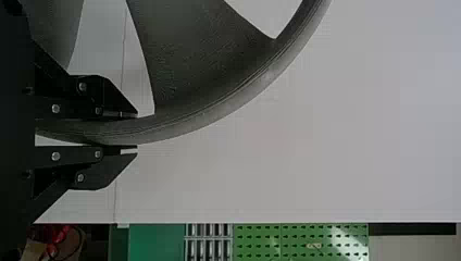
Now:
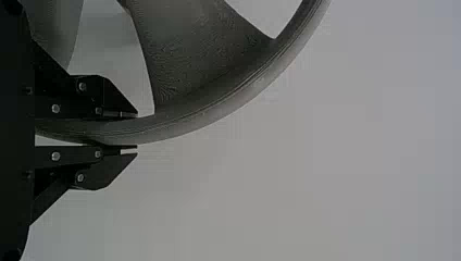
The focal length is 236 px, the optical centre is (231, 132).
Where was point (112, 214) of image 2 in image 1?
[202, 189]
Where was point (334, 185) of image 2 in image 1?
[340, 163]
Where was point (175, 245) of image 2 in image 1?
[244, 206]
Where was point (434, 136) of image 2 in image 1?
[397, 131]
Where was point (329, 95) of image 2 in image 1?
[335, 108]
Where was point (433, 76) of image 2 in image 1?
[395, 95]
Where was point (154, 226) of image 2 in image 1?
[230, 195]
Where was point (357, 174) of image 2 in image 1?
[353, 156]
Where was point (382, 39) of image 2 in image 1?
[365, 73]
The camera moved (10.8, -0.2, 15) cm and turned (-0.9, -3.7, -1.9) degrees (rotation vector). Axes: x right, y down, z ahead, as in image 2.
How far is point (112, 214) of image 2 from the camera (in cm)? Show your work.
Same point in image 1: (202, 189)
Lens distortion: small
Corrected for the turn = (202, 189) rotated by (0.9, 3.7, 1.9) degrees = (216, 184)
Parallax in x = 216 − 112 = 104 px
Pixels from centre = 216 − 231 = -15 px
Depth = (focal length × move right − pixels from centre × move ahead) / parallax = (236 × 10.8 − (-15) × 15) / 104 = (2548.8 − (-225)) / 104 = 2773.8 / 104 = 26.7 cm
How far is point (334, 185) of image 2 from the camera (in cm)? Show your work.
Same point in image 1: (340, 163)
Lens distortion: small
Corrected for the turn = (340, 163) rotated by (0.9, 3.7, 1.9) degrees = (358, 164)
Parallax in x = 358 − 334 = 24 px
Pixels from centre = 358 − 231 = 127 px
Depth = (focal length × move right − pixels from centre × move ahead) / parallax = (236 × 10.8 − 127 × 15) / 24 = (2548.8 − 1905) / 24 = 643.8 / 24 = 26.8 cm
